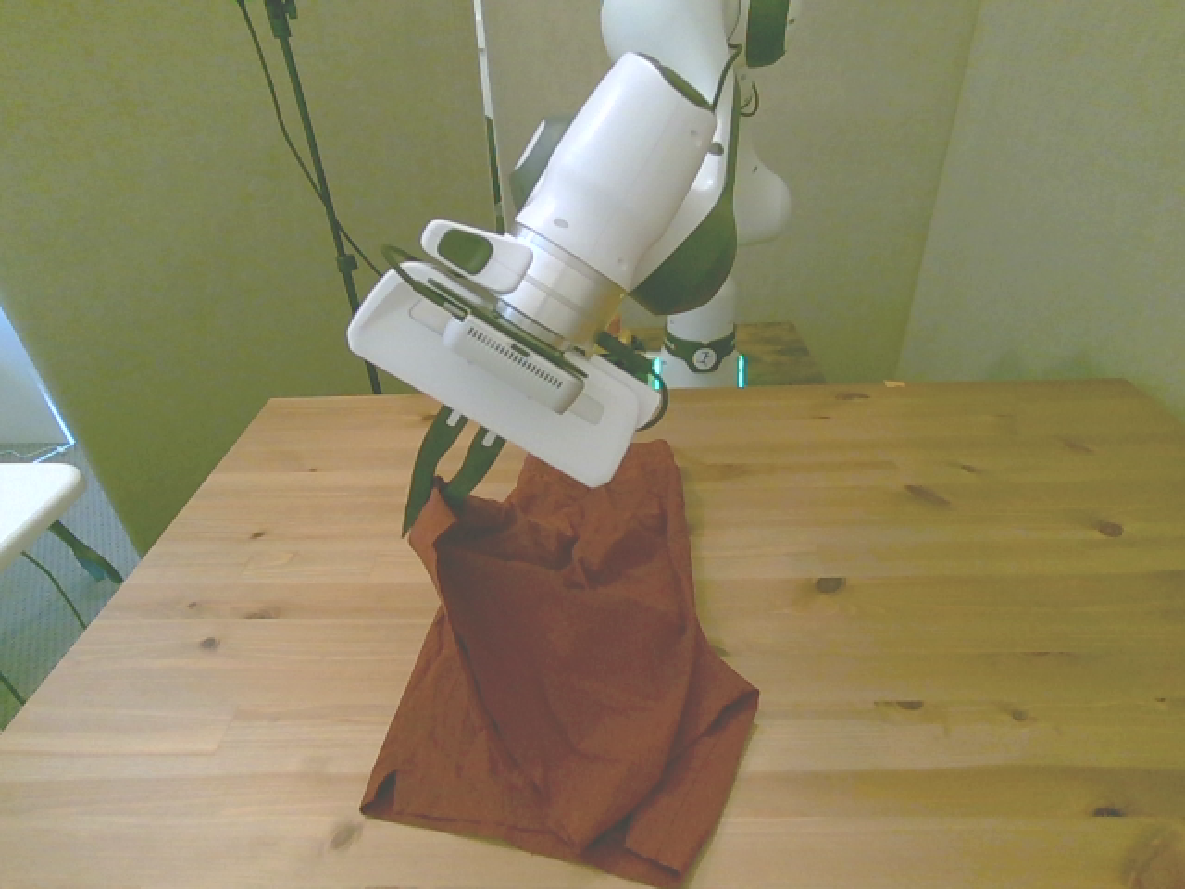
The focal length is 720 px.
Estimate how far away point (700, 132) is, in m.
0.440
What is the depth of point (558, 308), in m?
0.445
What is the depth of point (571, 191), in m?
0.436
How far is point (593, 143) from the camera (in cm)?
42.9
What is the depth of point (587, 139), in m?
0.431
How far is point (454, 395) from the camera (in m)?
0.478
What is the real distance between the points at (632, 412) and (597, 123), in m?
0.181
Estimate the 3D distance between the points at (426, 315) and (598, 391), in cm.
12.2
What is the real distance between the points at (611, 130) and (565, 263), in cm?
8.1
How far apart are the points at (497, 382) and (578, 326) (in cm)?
6.7
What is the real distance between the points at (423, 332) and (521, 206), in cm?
12.2
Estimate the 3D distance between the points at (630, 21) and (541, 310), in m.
0.333
